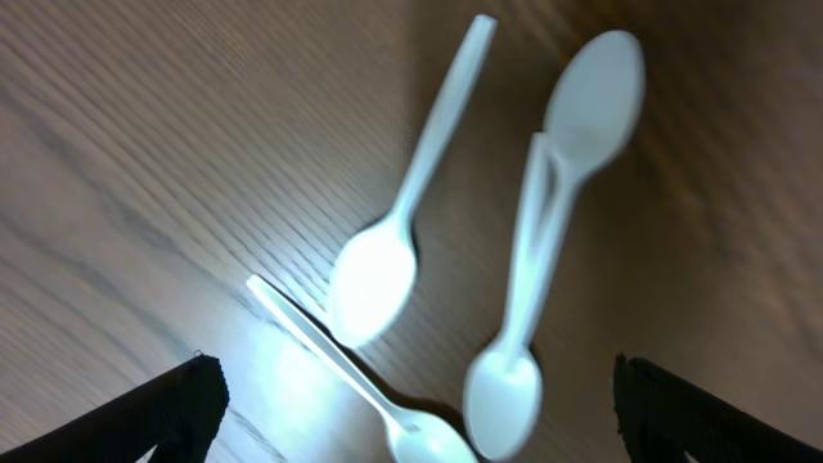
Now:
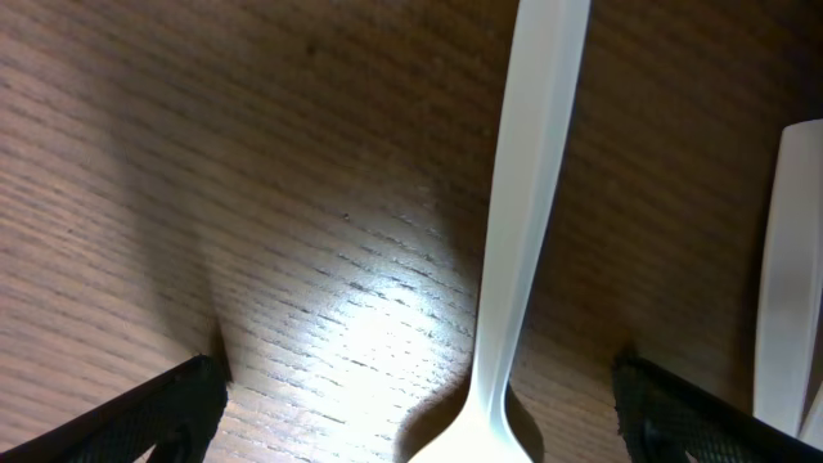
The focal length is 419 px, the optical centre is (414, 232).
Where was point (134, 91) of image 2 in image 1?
[314, 41]
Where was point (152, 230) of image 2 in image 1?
[292, 95]
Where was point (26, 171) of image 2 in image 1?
[254, 55]
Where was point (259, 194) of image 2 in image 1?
[343, 95]
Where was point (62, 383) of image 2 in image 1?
[206, 155]
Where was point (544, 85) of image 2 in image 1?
[460, 91]
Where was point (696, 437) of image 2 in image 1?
on the gripper
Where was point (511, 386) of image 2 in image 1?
[415, 221]
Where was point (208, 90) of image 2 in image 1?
[342, 51]
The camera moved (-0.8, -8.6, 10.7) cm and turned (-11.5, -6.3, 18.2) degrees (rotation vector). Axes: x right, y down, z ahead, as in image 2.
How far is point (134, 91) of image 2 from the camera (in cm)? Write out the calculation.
Match in image 1: (314, 41)
Lens distortion: small
Corrected for the turn = (314, 41) rotated by (11.5, 6.3, -18.2) degrees = (280, -24)
Disparity in x = 280 − 134 = 146 px
Pixels from centre = 280 − 414 = -134 px
Depth = (focal length × move right − pixels from centre × move ahead) ÷ disparity = (419 × (-0.8) − (-134) × 10.7) ÷ 146 = (-335.2 − (-1433.8)) ÷ 146 = 1098.6 ÷ 146 = 7.5 cm
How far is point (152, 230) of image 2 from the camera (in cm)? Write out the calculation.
Match in image 1: (292, 95)
Lens distortion: small
Corrected for the turn = (292, 95) rotated by (11.5, 6.3, -18.2) degrees = (281, 44)
Disparity in y = 44 − 230 = -186 px
Pixels from centre = 44 − 232 = -188 px
Depth = (focal length × move down − pixels from centre × move ahead) ÷ disparity = (419 × (-8.6) − (-188) × 10.7) ÷ (-186) = (-3603.4 − (-2011.6)) ÷ (-186) = -1591.8 ÷ (-186) = 8.6 cm
